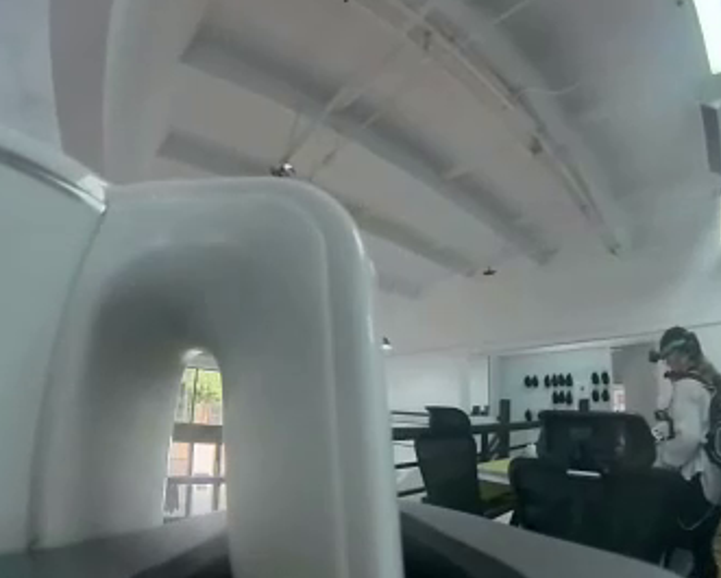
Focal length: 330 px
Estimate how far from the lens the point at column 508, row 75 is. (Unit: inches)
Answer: About 87.9 in from the camera.
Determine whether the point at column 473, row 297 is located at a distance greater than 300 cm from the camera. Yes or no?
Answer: Yes.
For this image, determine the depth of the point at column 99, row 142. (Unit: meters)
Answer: Around 1.203 m.
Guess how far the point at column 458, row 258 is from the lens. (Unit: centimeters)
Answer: Somewhere near 571.7 cm.
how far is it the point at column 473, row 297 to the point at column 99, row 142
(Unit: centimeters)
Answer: Estimated: 573.8 cm.
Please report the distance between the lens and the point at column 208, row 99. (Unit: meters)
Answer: The point at column 208, row 99 sits about 2.738 m away.
